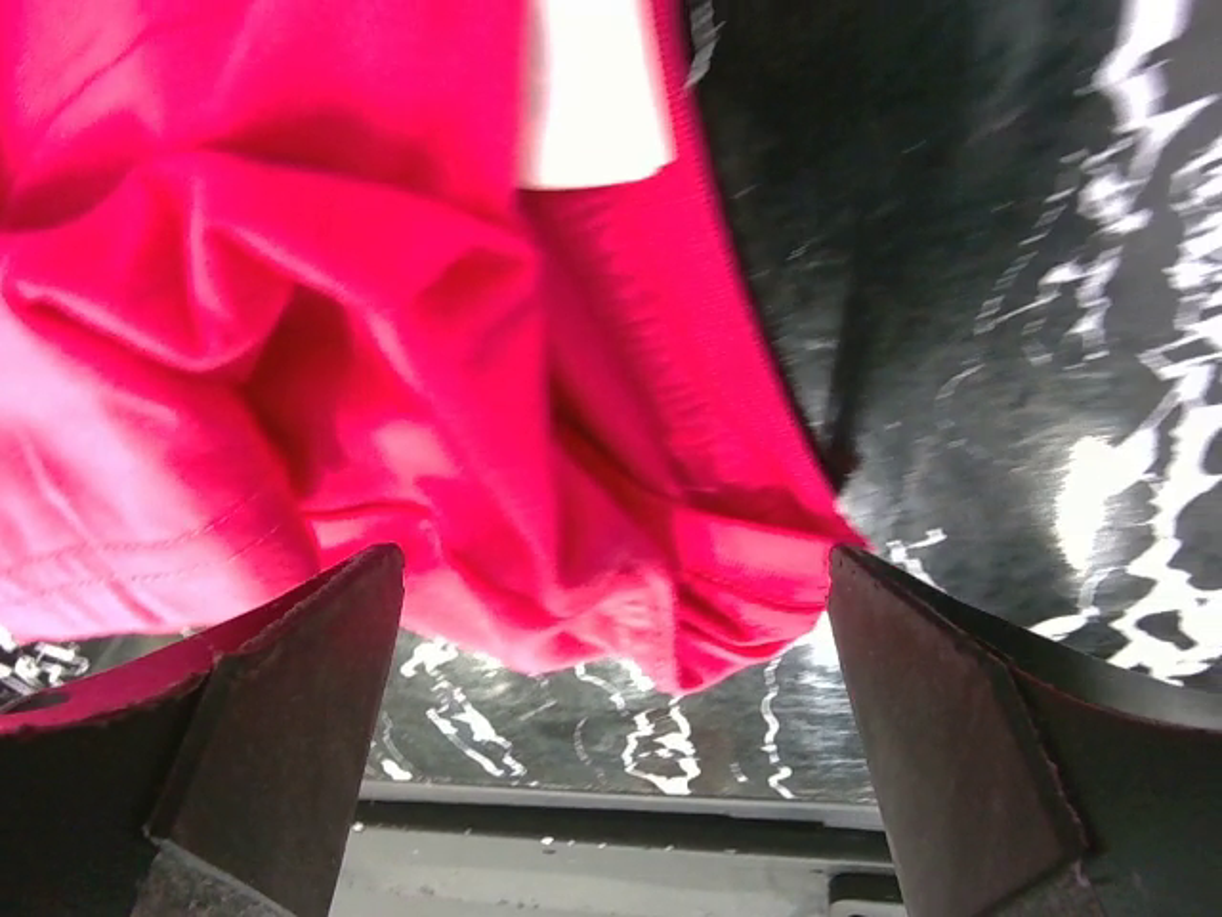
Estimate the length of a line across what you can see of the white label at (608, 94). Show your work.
True size ≈ 1.8 cm
Endpoints: (527, 94), (663, 94)
Size in pixels = 663 - 527 = 136 px
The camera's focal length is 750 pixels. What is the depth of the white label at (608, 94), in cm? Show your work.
Depth = focal length * true size / size in pixels = 750 * 1.8 / 136 = 9.9 cm
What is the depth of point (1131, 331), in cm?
12.5
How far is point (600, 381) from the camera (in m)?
0.135
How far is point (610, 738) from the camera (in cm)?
23.8
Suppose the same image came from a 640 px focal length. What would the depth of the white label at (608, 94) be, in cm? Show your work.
Depth = focal length * true size / size in pixels = 640 * 1.8 / 136 = 8.5 cm
